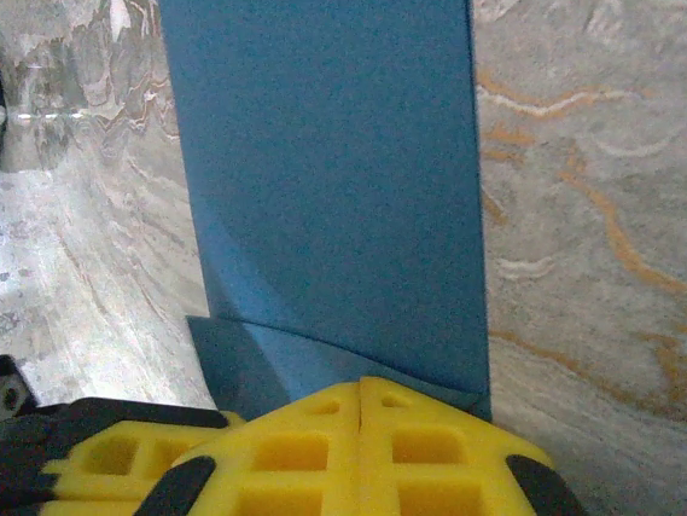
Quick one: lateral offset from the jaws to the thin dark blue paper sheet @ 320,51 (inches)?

0.3 inches to the left

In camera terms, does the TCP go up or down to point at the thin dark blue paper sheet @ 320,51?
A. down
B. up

B

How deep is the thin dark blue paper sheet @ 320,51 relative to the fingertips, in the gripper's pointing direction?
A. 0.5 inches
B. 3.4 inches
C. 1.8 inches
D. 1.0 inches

D

